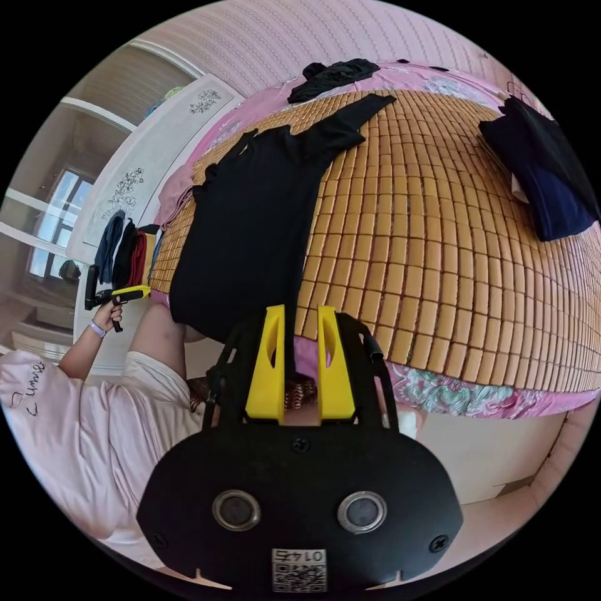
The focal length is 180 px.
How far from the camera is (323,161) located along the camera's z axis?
0.919ft

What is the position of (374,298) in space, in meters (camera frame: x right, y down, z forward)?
(0.094, -0.009, 0.211)

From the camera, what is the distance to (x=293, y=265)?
0.883 feet

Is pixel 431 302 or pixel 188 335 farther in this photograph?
pixel 188 335

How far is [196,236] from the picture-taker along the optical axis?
42.1cm

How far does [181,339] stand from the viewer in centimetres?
51.5

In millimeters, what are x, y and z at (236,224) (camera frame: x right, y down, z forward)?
(-143, -181, 351)

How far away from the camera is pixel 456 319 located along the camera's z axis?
0.161 m

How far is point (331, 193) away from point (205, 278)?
324 mm

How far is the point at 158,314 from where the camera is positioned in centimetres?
48.7

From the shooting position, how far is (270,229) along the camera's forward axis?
305 mm

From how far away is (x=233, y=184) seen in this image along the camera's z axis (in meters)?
0.405

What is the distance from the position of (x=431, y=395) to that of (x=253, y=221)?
1.379 feet

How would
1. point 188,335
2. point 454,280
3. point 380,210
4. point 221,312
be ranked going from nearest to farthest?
point 454,280 → point 380,210 → point 221,312 → point 188,335

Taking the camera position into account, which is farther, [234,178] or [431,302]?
[234,178]

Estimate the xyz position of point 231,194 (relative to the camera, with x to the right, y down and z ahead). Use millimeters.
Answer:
(-183, -297, 392)

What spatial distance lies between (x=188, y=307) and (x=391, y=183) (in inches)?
20.61

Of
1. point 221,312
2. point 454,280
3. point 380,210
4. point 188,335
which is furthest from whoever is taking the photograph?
point 188,335

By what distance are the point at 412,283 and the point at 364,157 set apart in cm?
27.1

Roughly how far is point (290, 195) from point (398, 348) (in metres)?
0.318

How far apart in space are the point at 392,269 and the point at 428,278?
4.9 cm

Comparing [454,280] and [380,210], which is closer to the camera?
[454,280]

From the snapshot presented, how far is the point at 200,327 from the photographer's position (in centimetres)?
40.1
